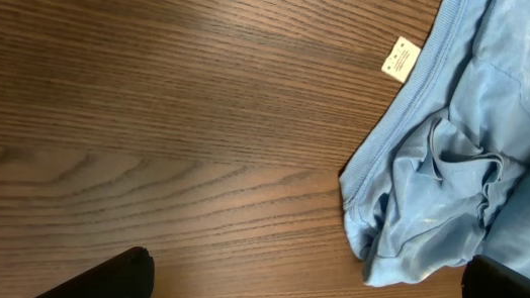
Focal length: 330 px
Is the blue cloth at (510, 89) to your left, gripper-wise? no
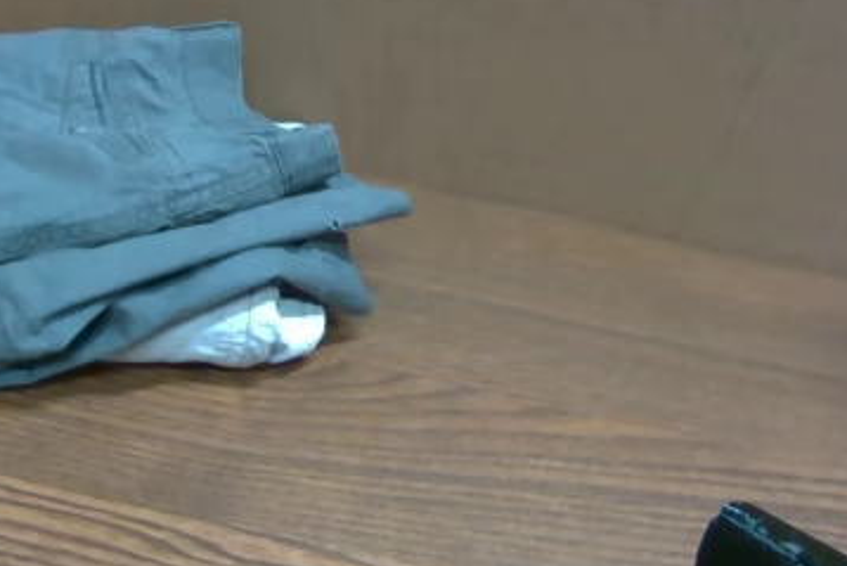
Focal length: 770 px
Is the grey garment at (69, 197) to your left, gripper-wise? yes
